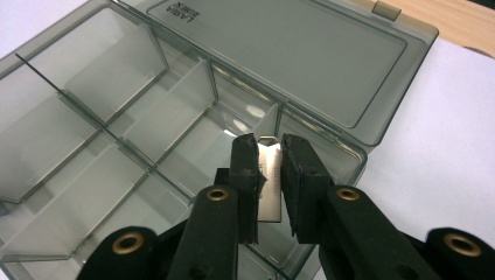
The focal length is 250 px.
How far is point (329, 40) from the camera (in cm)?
19.2
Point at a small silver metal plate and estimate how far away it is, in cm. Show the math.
Position in the image: (269, 180)
Endpoints: (270, 146), (270, 221)
Span in the image = 221 − 146 = 75 px
Actual span ≈ 2.7 cm
Distance from the camera = focal length × actual span ÷ span in the image = 250 × 2.7 ÷ 75 = 9.0 cm
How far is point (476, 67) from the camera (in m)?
0.182
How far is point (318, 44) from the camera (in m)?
0.190
